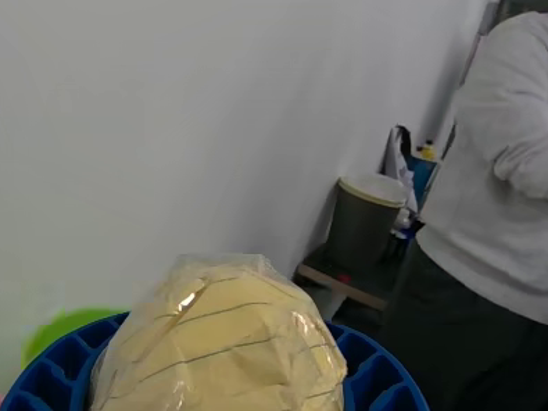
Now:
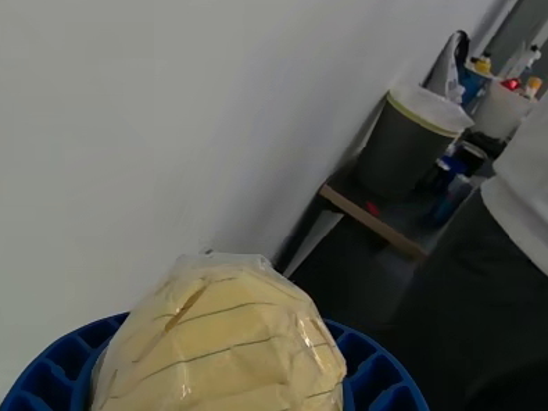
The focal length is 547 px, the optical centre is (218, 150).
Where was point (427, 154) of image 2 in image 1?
[383, 227]
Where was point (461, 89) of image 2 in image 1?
[410, 174]
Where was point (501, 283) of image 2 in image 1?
[444, 306]
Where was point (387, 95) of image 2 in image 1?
[339, 181]
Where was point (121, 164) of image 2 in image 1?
[133, 211]
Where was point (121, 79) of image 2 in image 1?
[129, 153]
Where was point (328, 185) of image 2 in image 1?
[303, 264]
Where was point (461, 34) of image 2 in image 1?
[400, 128]
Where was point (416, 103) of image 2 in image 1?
[365, 184]
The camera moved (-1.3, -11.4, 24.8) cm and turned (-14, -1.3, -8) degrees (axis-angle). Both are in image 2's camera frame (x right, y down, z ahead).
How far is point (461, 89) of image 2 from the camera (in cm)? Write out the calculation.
In image 1: (410, 174)
Lens distortion: small
Corrected for the turn = (410, 174) rotated by (14, 1.3, 8) degrees = (431, 67)
Disparity in x = 431 − 461 = -30 px
Pixels from centre = 431 − 218 = 213 px
Depth = (focal length × move right − pixels from centre × move ahead) ÷ disparity = (547 × (-1.3) − 213 × 24.8) ÷ (-30) = (-711.1 − 5282.4) ÷ (-30) = -5993.5 ÷ (-30) = 199.8 cm
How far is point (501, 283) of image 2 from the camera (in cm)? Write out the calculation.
In image 1: (444, 306)
Lens distortion: small
Corrected for the turn = (444, 306) rotated by (14, 1.3, 8) degrees = (434, 199)
Disparity in y = 199 − 283 = -84 px
Pixels from centre = 199 − 150 = 49 px
Depth = (focal length × move down − pixels from centre × move ahead) ÷ disparity = (547 × (-11.4) − 49 × 24.8) ÷ (-84) = (-6235.8 − 1215.2) ÷ (-84) = -7451 ÷ (-84) = 88.7 cm
